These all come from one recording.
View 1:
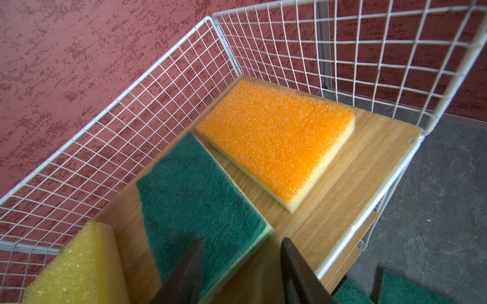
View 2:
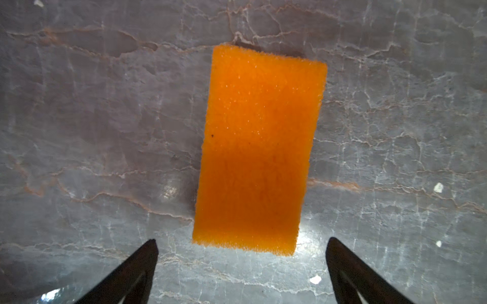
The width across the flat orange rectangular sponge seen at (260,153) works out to 0.065 m.
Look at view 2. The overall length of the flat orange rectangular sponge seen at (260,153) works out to 0.113 m.
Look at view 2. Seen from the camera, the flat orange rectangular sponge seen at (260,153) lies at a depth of 0.103 m.
